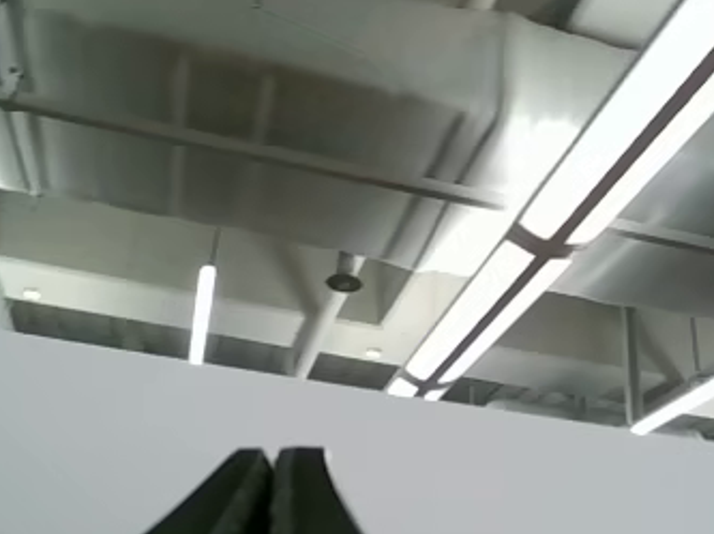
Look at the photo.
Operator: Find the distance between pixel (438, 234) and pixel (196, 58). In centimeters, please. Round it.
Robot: 103 cm
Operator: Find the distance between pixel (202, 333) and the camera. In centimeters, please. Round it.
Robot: 345 cm
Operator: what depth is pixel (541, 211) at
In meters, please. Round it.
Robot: 2.30 m
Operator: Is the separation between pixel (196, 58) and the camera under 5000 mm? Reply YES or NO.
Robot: YES
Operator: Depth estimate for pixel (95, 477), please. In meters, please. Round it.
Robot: 0.54 m
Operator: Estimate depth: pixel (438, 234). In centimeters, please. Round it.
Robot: 279 cm
